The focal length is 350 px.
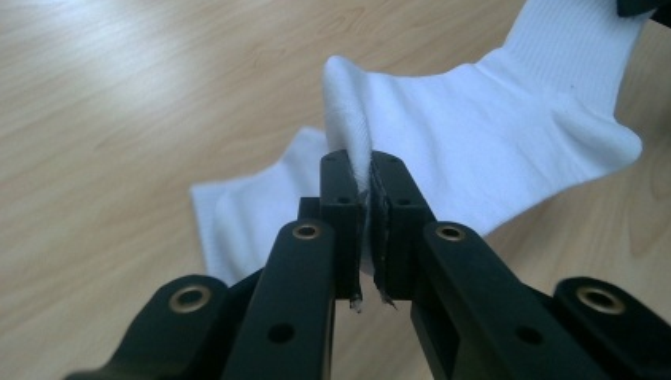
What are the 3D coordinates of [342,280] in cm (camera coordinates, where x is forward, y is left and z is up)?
(8.7, -0.2, -2.3)

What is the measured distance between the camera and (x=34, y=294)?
17.5cm

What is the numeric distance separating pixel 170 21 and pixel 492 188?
30.1 cm

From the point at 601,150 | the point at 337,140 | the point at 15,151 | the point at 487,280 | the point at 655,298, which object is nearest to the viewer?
the point at 487,280

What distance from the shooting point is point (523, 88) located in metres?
0.193

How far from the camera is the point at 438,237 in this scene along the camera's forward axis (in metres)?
0.074

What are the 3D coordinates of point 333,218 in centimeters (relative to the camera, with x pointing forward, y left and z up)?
(8.4, 0.1, -0.7)

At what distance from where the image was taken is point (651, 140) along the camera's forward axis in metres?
0.266

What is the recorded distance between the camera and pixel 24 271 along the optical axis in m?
0.181

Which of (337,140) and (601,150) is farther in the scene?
(601,150)

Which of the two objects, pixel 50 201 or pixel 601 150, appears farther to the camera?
pixel 50 201

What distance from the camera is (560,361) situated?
0.150 ft

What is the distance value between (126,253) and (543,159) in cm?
22.5

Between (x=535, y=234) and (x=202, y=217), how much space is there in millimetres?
204

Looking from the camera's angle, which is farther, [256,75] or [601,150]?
[256,75]

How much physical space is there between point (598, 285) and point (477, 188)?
9.5cm

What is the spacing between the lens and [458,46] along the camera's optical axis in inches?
12.19

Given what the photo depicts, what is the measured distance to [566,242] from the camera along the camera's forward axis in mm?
213

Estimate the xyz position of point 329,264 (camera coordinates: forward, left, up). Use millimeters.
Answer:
(67, 1, -14)

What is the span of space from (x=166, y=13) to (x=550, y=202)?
0.348 m

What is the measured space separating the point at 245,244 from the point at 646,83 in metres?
0.367

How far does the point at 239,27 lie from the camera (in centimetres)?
30.4

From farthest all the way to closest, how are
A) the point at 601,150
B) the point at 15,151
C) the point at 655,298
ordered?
the point at 15,151 > the point at 655,298 > the point at 601,150
